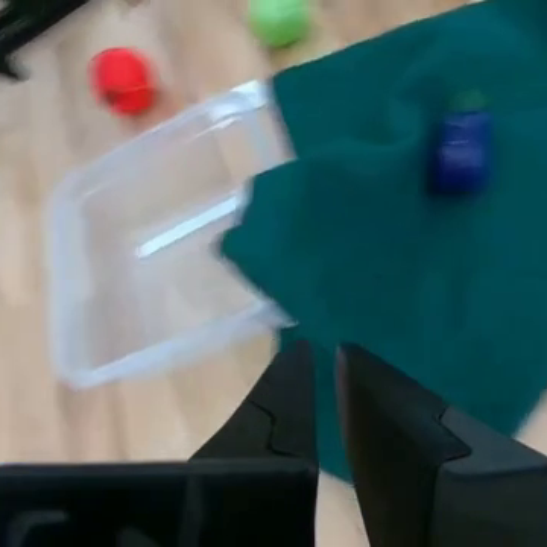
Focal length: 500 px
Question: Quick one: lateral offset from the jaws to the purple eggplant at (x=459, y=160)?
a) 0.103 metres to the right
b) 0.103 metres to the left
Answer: a) 0.103 metres to the right

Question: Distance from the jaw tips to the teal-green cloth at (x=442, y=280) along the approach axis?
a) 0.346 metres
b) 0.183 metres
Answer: b) 0.183 metres

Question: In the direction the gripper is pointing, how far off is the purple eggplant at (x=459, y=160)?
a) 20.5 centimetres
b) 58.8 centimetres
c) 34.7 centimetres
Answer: a) 20.5 centimetres

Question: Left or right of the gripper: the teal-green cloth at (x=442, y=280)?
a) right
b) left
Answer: a) right

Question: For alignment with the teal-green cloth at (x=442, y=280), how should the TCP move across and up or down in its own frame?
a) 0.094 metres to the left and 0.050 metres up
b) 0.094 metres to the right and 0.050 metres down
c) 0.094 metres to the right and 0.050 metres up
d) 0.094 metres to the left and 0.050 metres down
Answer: b) 0.094 metres to the right and 0.050 metres down

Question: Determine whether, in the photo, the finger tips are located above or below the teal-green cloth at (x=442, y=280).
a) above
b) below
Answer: b) below

